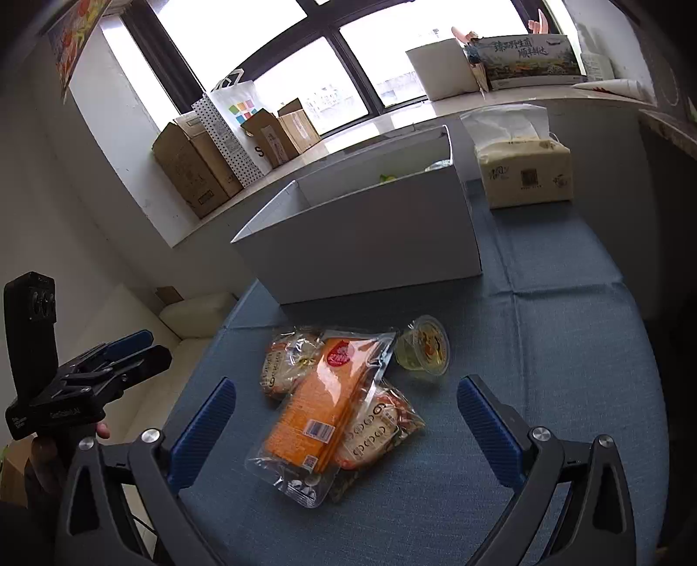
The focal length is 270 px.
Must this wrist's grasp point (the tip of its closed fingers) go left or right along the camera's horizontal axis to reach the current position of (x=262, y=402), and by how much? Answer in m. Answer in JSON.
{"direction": "left", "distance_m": 0.089}

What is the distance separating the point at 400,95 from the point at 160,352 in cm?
105.0

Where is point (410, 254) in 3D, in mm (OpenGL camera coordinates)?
(67, 47, -260)

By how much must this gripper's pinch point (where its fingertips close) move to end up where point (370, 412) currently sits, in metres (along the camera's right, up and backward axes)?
(0.019, -0.044, -0.055)

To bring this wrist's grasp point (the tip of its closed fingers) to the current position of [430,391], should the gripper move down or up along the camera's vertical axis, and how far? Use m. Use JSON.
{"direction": "down", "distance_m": 0.033}

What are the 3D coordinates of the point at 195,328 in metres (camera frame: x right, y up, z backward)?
(-0.651, -0.118, -1.052)

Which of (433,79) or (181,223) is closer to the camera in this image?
(433,79)

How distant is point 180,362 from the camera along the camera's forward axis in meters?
1.021

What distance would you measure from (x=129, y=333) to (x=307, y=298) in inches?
46.06

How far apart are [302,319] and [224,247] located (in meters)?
0.548

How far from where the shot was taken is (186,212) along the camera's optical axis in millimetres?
907

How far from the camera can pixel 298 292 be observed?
0.362 metres

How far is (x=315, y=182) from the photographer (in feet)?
1.464

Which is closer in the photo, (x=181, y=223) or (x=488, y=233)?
(x=488, y=233)

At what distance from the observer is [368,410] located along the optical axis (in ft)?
0.611

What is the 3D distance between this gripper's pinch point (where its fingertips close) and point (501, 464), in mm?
84

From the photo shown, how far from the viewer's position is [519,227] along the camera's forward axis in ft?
0.872

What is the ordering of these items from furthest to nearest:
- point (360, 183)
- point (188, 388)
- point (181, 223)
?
point (181, 223) > point (360, 183) > point (188, 388)

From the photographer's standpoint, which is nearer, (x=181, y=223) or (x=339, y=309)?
(x=339, y=309)

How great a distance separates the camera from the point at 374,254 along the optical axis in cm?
27.4

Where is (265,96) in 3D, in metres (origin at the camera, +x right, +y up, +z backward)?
(-0.329, 0.862, -0.848)

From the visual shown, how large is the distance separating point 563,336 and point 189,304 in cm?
121.1

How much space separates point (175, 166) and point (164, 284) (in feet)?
1.886

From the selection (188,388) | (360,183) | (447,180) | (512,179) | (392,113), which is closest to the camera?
(447,180)

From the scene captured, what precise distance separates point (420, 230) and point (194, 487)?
36.4 cm

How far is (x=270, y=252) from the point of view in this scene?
0.318 meters

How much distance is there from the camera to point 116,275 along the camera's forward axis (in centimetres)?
97.6
